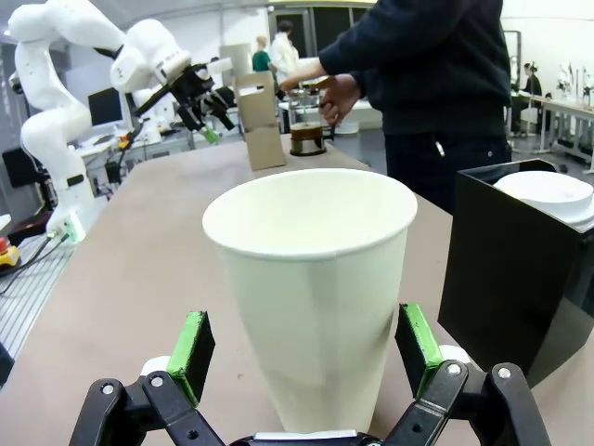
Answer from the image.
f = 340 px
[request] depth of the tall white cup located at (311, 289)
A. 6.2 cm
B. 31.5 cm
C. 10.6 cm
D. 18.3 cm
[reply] C
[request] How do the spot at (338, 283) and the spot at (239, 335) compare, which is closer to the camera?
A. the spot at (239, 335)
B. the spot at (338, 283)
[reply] B
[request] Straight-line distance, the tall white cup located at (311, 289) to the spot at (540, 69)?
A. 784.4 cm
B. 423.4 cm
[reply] A
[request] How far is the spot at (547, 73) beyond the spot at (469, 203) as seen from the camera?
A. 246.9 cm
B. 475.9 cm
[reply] B
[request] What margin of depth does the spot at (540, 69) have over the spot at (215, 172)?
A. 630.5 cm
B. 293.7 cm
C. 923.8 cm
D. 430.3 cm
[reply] D
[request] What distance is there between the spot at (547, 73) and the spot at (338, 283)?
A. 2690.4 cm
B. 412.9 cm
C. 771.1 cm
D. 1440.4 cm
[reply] C
